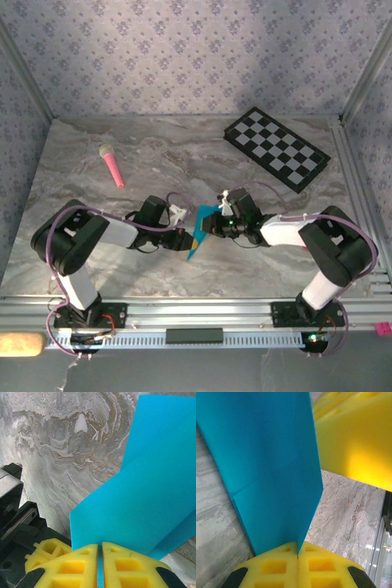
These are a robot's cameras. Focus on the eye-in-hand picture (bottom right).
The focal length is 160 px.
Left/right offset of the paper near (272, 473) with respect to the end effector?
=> It's 1.2 centimetres to the left.
